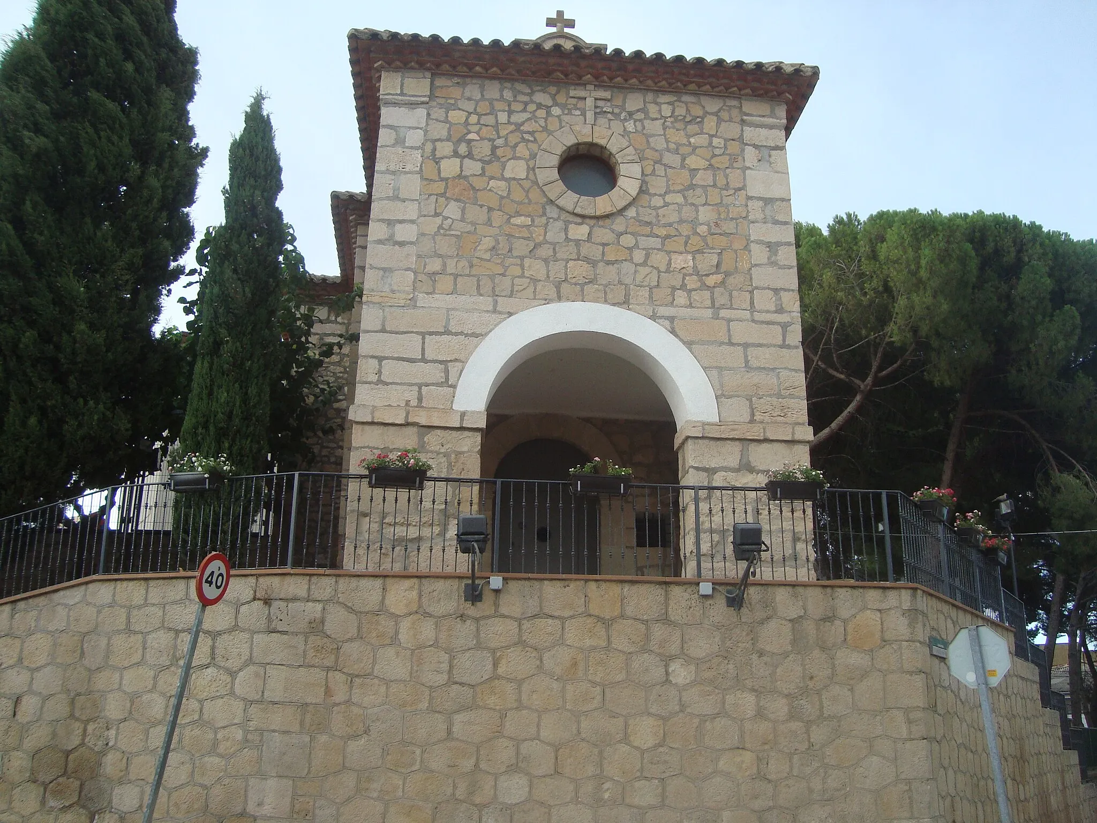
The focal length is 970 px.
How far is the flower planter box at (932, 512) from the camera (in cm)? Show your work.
Edges: (915, 503), (947, 514)
Real size ≈ 34.2 cm
Apparent size = √((947 − 915)² + (514 − 503)²) = 34 px
Depth = focal length × real size / apparent size = 970 × 34.2 / 34 = 975.7 cm
